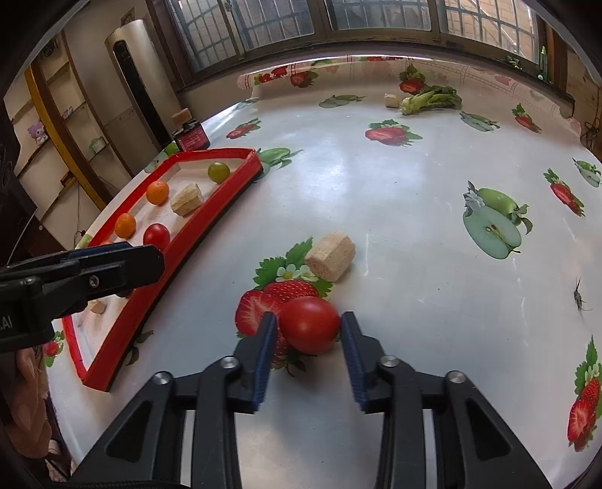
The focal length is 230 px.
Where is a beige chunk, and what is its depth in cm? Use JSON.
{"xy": [331, 255], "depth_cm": 13.8}
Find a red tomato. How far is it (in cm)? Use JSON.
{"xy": [308, 321], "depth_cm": 11.2}
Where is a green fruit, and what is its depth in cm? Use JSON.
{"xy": [490, 230], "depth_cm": 14.6}
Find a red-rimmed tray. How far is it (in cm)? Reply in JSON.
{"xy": [117, 335], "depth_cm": 13.5}
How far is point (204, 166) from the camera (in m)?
0.296
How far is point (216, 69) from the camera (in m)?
1.263
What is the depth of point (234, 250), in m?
0.190
